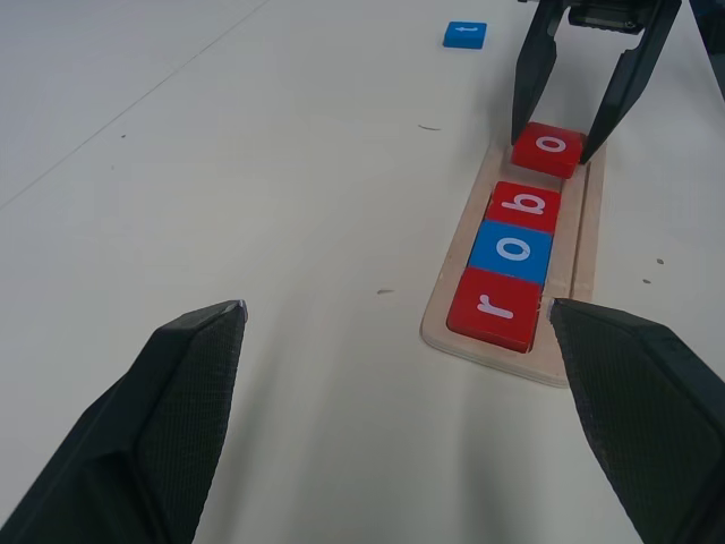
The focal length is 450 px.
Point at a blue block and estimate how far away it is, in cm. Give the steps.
Position in the image: (465, 34)
Endpoints: (444, 34), (485, 36)
Apparent size = √((485 - 444)² + (36 - 34)²) = 41 px
Real size ≈ 3.0 cm
Distance = focal length · real size / apparent size = 450 · 3.0 / 41 = 32.9 cm
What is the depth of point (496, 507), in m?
0.136
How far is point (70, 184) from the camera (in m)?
0.243
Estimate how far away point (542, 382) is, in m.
0.164
